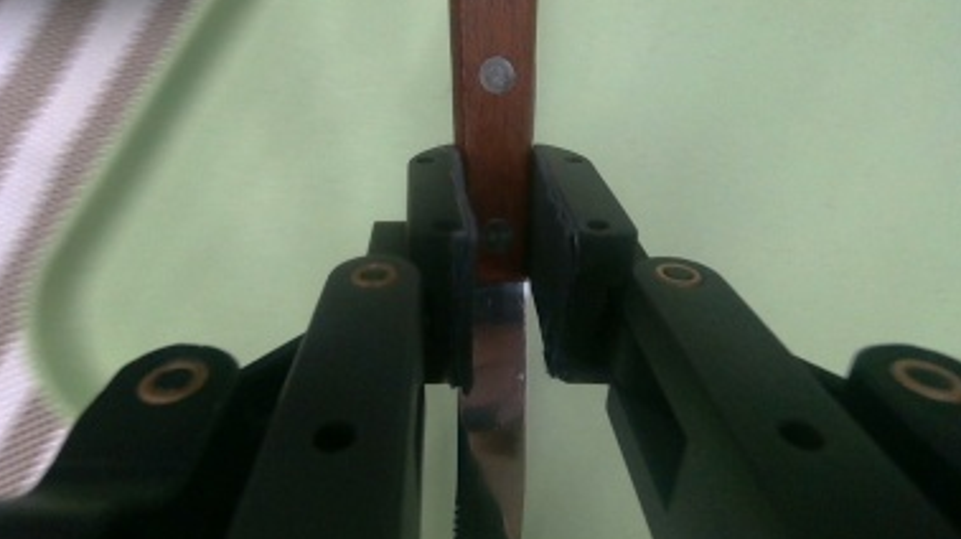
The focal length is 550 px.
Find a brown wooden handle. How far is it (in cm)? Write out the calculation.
Pixel: (499, 118)
Endpoints: (456, 111), (532, 111)
Apparent size = 532 - 456 = 76 px
Physical size ~ 1.3 cm
Depth = focal length * physical size / apparent size = 550 * 1.3 / 76 = 9.4 cm
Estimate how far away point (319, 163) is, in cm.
14.5
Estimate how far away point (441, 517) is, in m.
0.150
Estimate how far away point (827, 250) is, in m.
0.154
